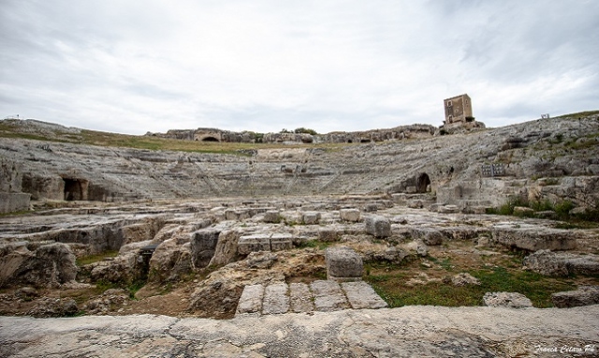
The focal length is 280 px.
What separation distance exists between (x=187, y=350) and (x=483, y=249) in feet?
19.5

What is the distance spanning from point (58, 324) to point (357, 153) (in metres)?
32.5

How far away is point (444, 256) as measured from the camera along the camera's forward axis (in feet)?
17.9

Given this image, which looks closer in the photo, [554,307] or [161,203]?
[554,307]

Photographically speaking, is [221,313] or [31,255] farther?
[31,255]

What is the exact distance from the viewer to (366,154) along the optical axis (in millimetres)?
32750

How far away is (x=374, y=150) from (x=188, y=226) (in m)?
28.1

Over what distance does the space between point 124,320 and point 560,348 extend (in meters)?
4.25

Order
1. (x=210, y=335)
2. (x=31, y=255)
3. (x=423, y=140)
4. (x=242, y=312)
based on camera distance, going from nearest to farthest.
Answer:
(x=210, y=335) < (x=242, y=312) < (x=31, y=255) < (x=423, y=140)

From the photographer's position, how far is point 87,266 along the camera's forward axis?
6230 mm

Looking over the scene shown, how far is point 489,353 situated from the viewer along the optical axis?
2.26m

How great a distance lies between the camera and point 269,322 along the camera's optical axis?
293 cm

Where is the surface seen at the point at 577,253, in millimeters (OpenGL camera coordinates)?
(4900, -1309, -4922)

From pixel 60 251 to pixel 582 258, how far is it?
9.53m

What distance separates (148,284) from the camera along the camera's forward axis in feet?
18.7

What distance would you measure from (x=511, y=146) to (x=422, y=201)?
8.53 m

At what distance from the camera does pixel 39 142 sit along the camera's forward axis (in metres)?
25.0

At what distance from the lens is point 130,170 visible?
26.1 metres

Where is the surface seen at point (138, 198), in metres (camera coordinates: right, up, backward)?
(-12.61, -1.50, -21.84)

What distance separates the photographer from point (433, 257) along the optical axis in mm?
5422

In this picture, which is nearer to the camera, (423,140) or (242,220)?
(242,220)

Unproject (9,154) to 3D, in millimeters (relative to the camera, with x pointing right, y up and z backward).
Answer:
(-21667, 1855, -20922)

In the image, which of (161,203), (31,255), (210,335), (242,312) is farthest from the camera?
(161,203)
